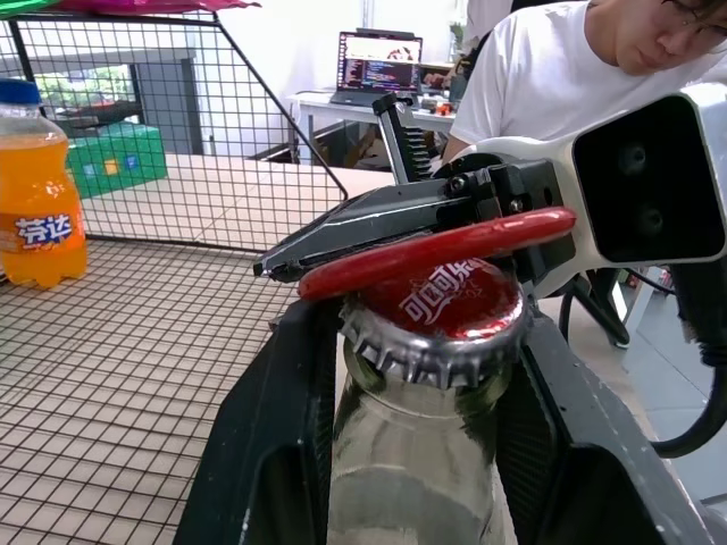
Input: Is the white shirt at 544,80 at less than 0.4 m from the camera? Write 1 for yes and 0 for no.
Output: 0
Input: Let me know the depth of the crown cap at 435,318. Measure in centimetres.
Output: 6.9 cm
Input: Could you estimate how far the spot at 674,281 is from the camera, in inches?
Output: 5.1 in
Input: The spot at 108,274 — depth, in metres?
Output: 0.403 m
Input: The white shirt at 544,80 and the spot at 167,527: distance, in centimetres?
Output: 85.4 cm
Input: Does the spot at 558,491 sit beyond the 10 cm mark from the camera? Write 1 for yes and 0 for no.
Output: 0
